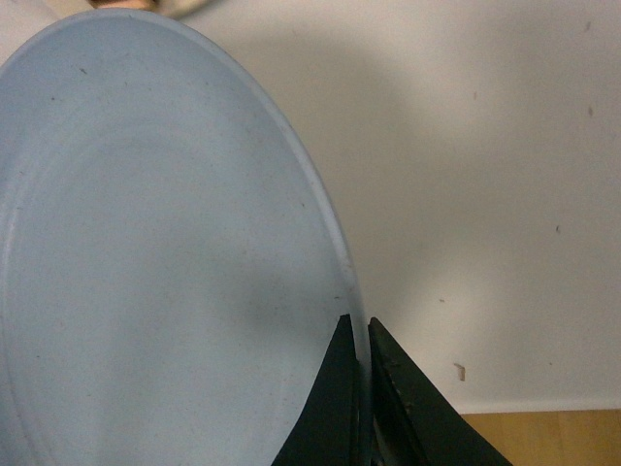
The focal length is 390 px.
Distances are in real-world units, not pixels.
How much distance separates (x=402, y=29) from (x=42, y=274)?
22.9cm

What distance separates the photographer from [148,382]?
14.4 cm

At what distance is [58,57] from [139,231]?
2.85 inches

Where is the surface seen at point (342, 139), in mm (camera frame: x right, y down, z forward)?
(18, -56, 222)

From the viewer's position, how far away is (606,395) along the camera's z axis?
0.186 meters

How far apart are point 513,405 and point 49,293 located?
0.229 m

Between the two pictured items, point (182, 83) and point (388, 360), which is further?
point (182, 83)

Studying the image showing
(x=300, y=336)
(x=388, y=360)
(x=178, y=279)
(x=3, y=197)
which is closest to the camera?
(x=388, y=360)

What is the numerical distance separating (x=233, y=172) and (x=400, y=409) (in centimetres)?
8.7

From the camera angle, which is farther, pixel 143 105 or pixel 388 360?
pixel 143 105

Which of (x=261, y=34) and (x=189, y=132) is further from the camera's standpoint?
(x=261, y=34)

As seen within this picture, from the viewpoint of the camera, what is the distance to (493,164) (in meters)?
0.208

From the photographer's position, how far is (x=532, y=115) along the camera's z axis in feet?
0.682

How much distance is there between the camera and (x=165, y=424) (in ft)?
0.459

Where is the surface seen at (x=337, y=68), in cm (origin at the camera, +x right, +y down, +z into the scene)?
(1.6, -10.0, 22.7)

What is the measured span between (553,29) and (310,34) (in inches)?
5.34

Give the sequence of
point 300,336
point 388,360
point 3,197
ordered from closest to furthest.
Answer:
1. point 388,360
2. point 300,336
3. point 3,197

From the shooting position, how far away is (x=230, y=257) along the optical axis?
127mm

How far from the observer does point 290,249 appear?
115mm

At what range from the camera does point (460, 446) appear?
0.062m

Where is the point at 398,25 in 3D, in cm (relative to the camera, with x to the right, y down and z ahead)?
(5.1, -12.5, 22.5)

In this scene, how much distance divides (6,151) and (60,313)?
0.077 meters

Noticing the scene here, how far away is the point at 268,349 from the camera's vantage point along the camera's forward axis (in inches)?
4.75
